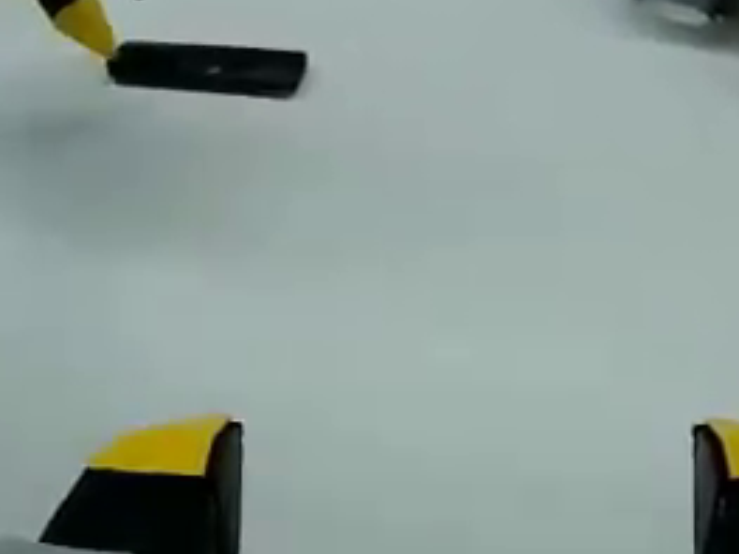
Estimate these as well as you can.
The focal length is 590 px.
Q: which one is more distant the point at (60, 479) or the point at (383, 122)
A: the point at (383, 122)
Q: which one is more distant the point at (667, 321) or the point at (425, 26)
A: the point at (425, 26)
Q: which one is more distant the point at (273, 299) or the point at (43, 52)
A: the point at (43, 52)
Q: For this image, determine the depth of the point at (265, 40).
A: approximately 416 millimetres
